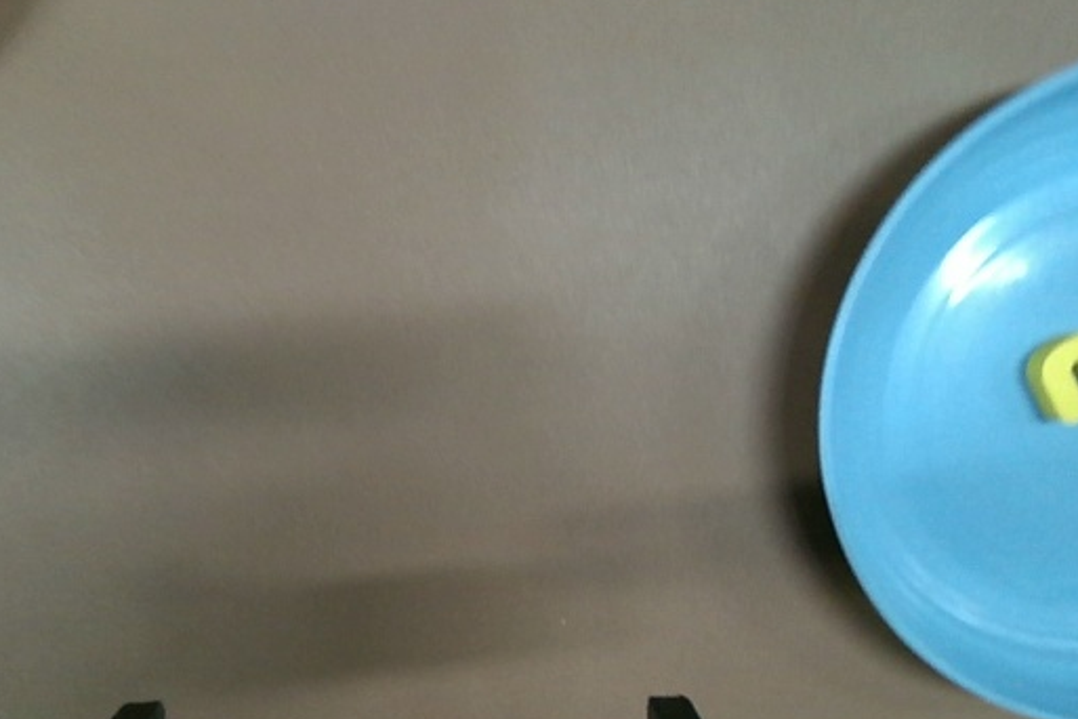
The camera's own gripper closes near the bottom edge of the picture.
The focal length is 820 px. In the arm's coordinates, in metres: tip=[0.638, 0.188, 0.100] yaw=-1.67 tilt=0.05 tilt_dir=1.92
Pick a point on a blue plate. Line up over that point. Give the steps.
Blue plate: at (978, 505)
Spot straight below the gripper: (440, 553)
Error right in the image ~ 0.169 m
Error up in the image ~ 0.017 m
Image right, in the arm's axes = (cos(yaw), sin(yaw)) = (cos(-1.67), sin(-1.67)) = (-0.099, -0.995)
Image up, in the arm's axes = (-sin(yaw), cos(yaw)) = (0.995, -0.099)
Move = error right * image right + error up * image up = 0.169 * (-0.099, -0.995) + 0.017 * (0.995, -0.099) = (0.000, -0.170) m
Target = tip + move = (0.638, 0.188) + (0.000, -0.170) = (0.638, 0.018) m
Distance to move = sqrt(0.000**2 + (-0.170)**2) = 0.170 m
Lined up already (within 0.02 m)? 0.170 >= 0.02, so no
